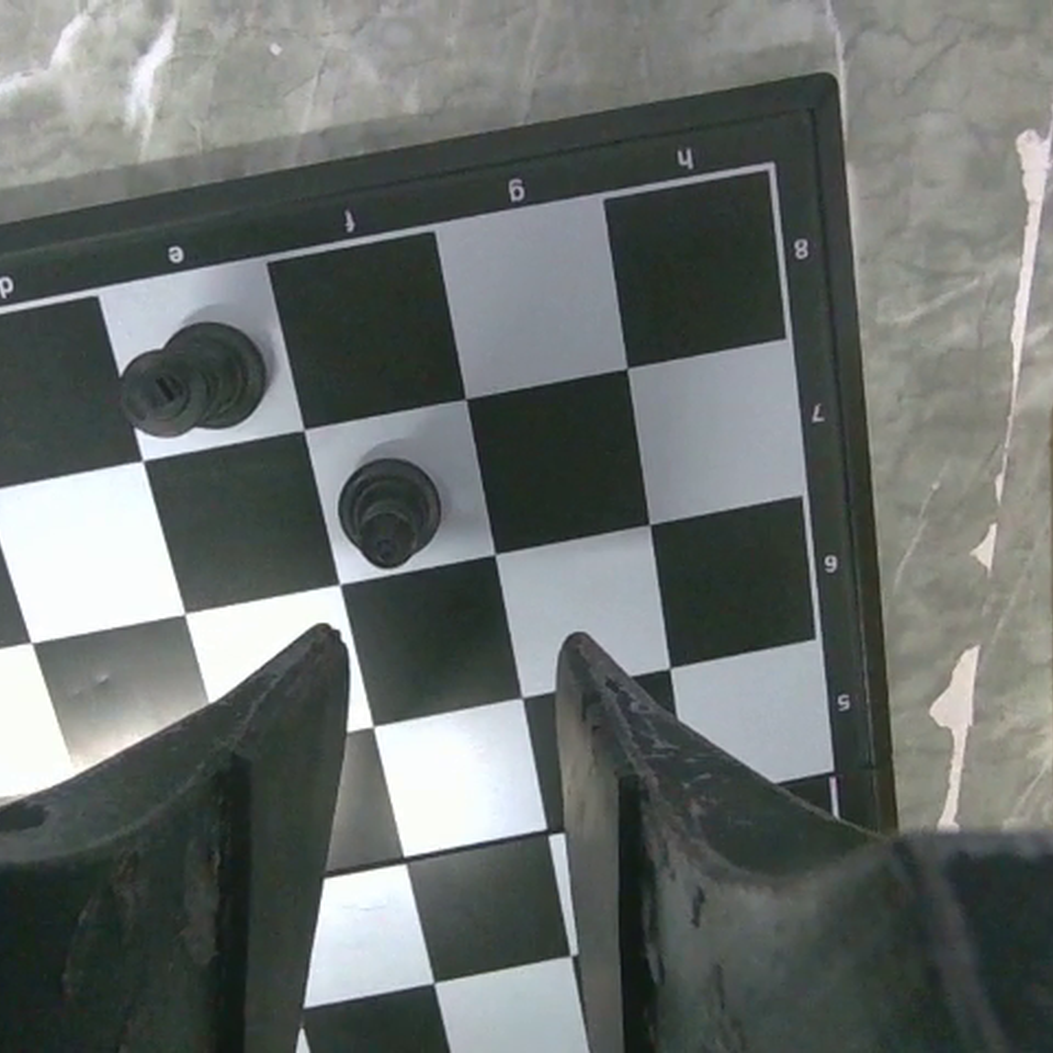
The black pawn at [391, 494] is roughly two centimetres across.
